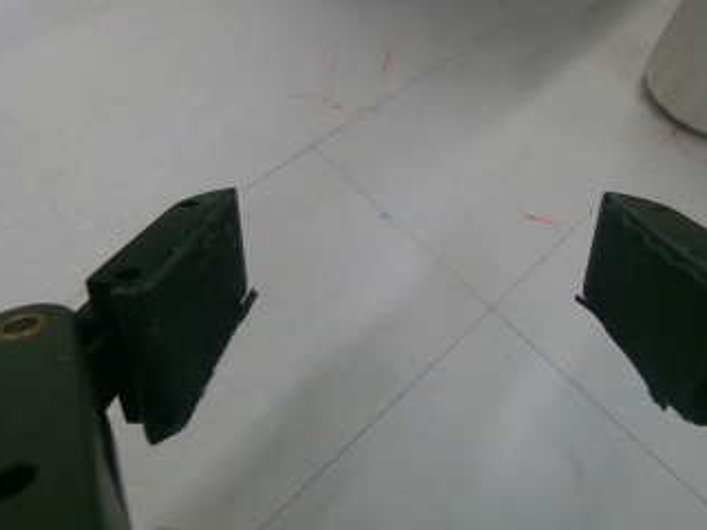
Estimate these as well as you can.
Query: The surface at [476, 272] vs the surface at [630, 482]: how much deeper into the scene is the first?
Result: About 3.3 cm.
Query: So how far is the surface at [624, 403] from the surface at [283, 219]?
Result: About 12.5 cm.
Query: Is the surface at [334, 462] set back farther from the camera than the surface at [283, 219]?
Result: No.
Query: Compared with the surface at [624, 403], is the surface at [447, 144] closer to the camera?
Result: No.
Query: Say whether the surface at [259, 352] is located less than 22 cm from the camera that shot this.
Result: Yes.
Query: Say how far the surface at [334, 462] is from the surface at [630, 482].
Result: About 8.2 cm.
